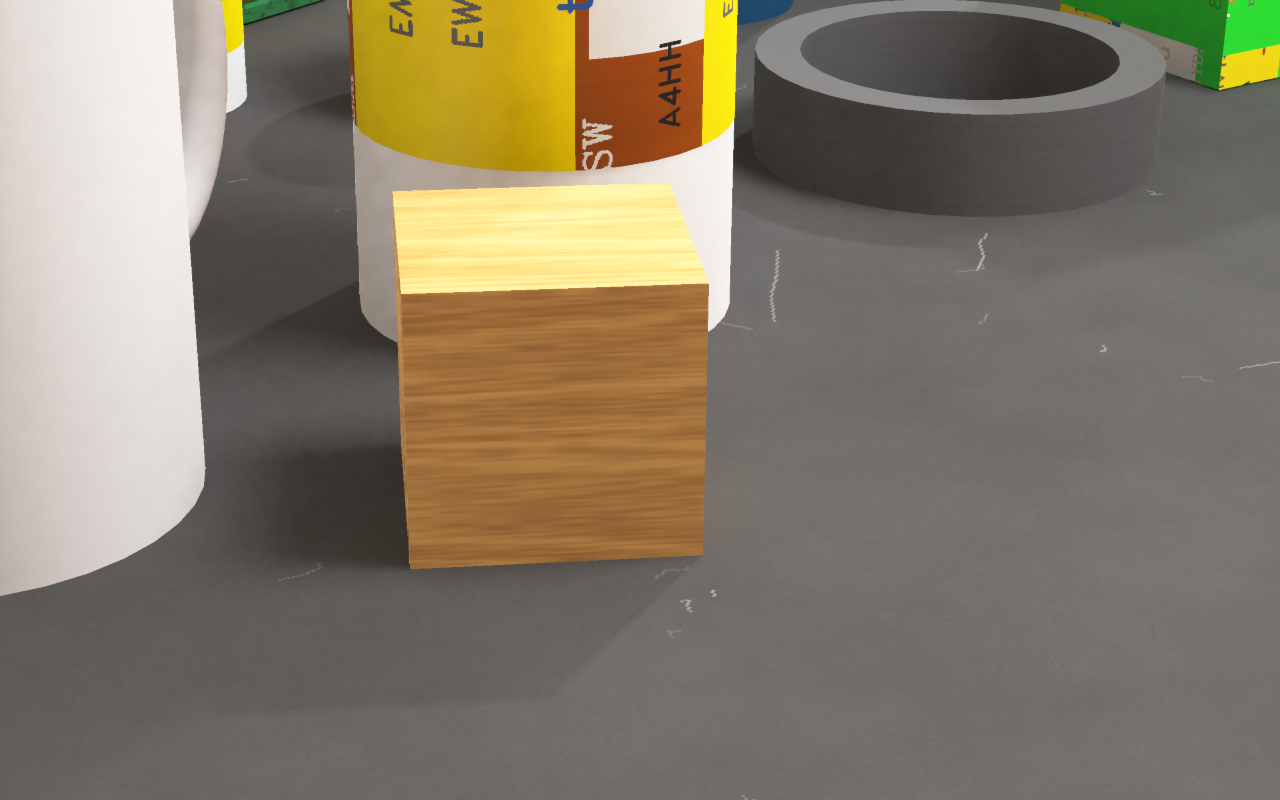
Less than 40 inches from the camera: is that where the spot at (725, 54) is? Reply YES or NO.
YES
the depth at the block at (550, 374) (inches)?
about 15.2 inches
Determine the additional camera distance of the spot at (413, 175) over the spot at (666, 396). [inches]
about 2.9 inches
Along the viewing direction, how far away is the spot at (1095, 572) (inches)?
about 15.7 inches
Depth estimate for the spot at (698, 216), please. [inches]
about 18.7 inches
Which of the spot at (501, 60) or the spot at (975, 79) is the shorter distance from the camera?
the spot at (501, 60)
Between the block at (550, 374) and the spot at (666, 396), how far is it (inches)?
about 0.7 inches
